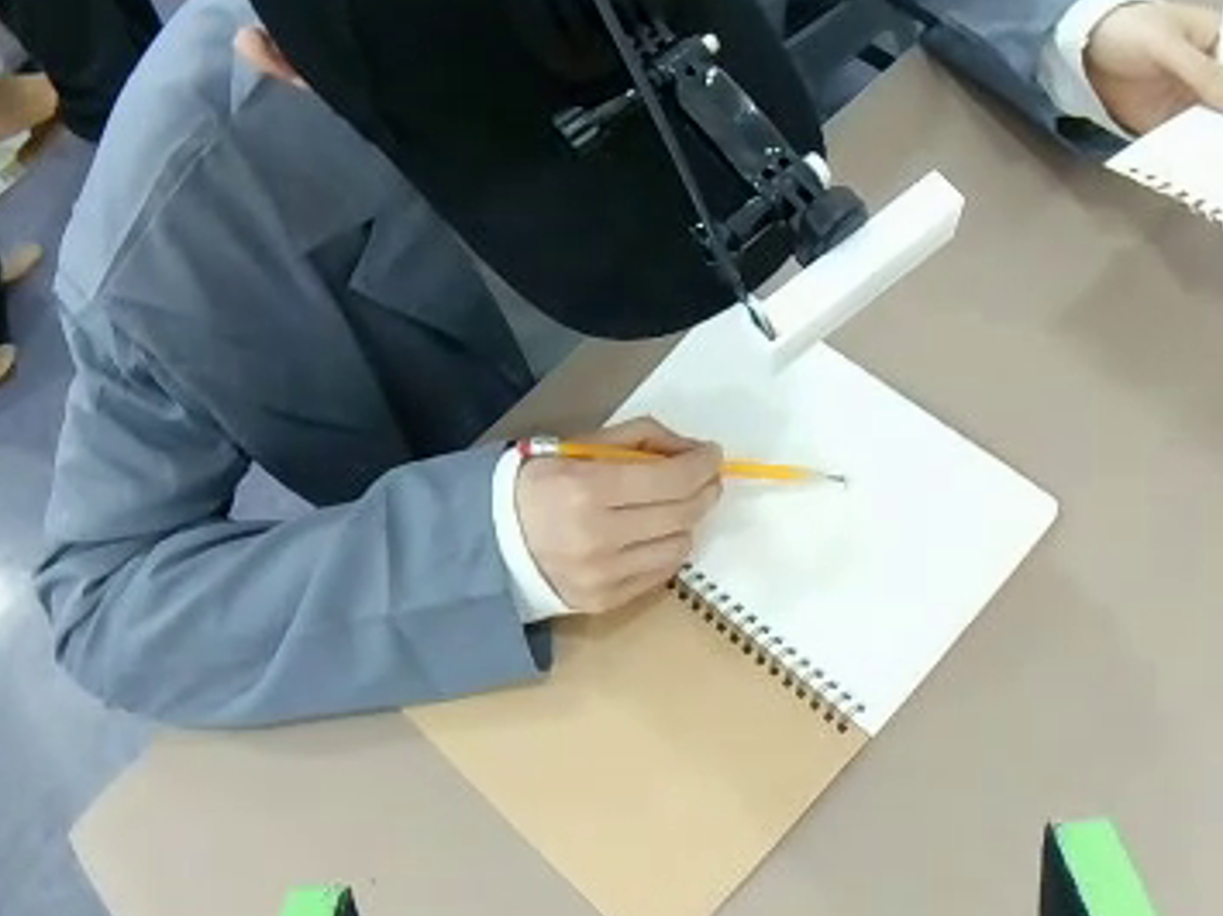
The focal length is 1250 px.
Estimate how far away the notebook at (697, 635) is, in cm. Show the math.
Physical size ~ 27.8 cm
Edge pixels: (530, 838), (896, 394)
Size in pixels = sqrt((896 - 530)**2 + (838 - 394)**2) = 575 px
Depth = focal length * physical size / size in pixels = 1250 * 27.8 / 575 = 60.4 cm
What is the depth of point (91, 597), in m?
0.626
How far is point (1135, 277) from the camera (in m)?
0.593
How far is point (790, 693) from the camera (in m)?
0.560
